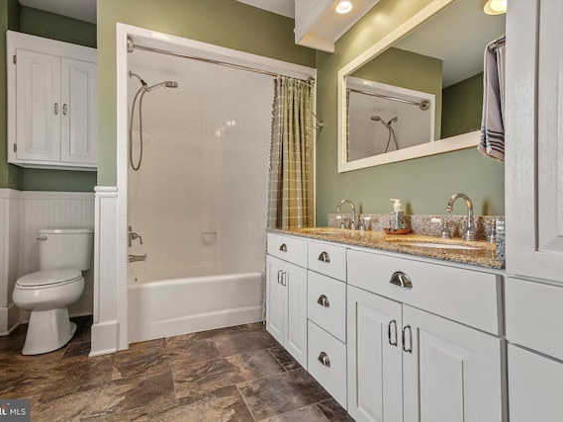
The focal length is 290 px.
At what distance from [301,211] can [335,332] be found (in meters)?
1.18

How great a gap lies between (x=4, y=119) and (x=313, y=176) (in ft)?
7.99

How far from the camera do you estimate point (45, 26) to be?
8.03ft

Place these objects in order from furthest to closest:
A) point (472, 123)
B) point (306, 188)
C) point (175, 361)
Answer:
point (306, 188) → point (175, 361) → point (472, 123)

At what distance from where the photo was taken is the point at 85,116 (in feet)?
7.85

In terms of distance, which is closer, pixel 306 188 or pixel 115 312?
pixel 115 312

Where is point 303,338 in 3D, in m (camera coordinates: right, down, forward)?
(0.12, 0.69, 1.59)

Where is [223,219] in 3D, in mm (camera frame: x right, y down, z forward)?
(-632, 96, 3164)

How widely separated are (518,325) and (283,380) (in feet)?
4.15

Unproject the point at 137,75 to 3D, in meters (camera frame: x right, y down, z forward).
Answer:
(-1.19, -1.11, 2.40)

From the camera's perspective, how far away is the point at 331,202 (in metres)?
2.32

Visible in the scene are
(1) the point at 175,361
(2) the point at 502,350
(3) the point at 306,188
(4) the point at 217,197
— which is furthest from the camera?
(4) the point at 217,197

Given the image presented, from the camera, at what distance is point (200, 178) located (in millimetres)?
3049

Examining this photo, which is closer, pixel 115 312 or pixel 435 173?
pixel 435 173

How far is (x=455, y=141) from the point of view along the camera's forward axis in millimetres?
1381

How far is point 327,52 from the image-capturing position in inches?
93.7

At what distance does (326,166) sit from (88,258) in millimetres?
2081

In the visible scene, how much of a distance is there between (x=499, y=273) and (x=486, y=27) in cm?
114

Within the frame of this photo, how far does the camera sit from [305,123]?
7.99 feet

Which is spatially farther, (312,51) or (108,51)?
(312,51)

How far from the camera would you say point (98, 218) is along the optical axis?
1.92 meters

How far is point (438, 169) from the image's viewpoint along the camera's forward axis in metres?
1.49

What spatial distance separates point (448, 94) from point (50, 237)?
9.32 ft
